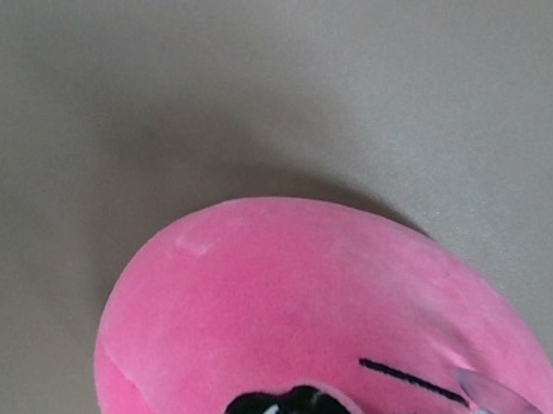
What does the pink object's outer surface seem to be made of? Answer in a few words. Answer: Soft, fuzzy plush fabric
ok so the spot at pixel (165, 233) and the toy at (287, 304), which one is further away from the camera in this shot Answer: spot at pixel (165, 233)
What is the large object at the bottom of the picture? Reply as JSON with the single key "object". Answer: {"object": "pink plush toy"}
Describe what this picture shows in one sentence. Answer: A rounded pink plush toy with black markings rests against a plain grayish surface, with part of it cut off by the bottom of the frame.
